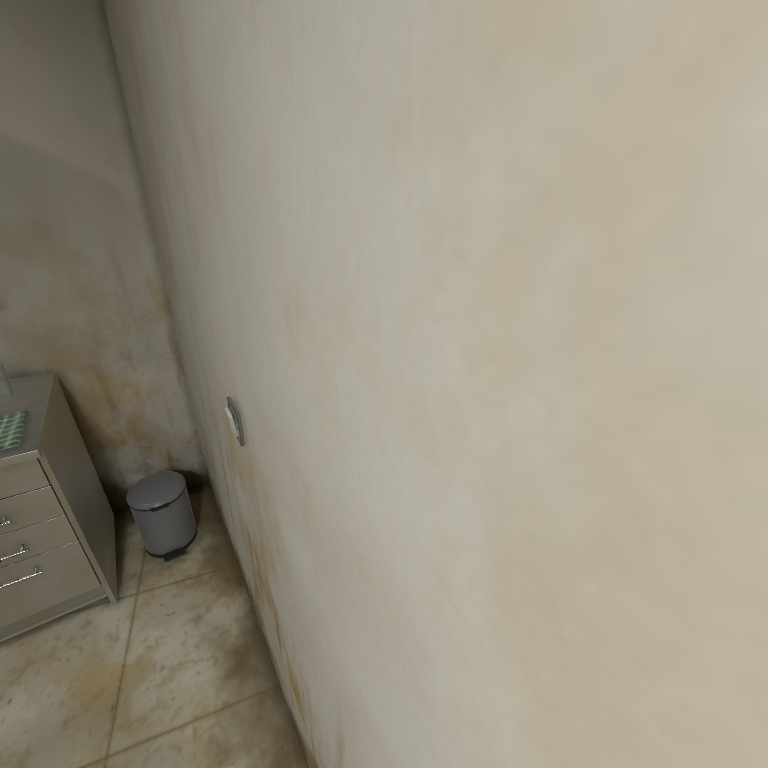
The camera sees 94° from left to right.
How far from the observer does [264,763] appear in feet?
3.956

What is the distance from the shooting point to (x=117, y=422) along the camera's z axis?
1829 mm

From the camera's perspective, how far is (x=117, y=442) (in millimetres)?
1871

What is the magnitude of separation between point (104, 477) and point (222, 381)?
1.587 m

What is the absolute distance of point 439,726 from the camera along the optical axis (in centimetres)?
30.2

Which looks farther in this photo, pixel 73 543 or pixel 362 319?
pixel 73 543

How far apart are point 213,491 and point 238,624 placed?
2.549ft

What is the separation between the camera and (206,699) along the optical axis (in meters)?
1.342

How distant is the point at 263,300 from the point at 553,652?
43.3cm

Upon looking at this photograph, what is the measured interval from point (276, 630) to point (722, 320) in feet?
4.297

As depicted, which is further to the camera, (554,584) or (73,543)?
(73,543)

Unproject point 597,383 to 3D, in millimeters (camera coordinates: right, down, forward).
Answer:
(78, 0, 131)

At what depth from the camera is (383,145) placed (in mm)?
199

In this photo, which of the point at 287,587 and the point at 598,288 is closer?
the point at 598,288

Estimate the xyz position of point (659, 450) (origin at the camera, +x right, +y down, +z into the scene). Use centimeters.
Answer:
(9.2, 2.2, 11.9)

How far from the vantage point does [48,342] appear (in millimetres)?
1537

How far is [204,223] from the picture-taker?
64.5cm

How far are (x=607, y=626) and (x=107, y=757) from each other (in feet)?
6.081

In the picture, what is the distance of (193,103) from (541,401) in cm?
65.8

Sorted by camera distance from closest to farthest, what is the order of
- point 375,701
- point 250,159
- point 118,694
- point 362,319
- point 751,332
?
point 751,332
point 362,319
point 250,159
point 375,701
point 118,694

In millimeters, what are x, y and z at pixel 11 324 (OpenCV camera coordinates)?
(-1510, -241, 1447)

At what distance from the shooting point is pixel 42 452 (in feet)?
3.934

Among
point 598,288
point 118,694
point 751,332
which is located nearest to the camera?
point 751,332
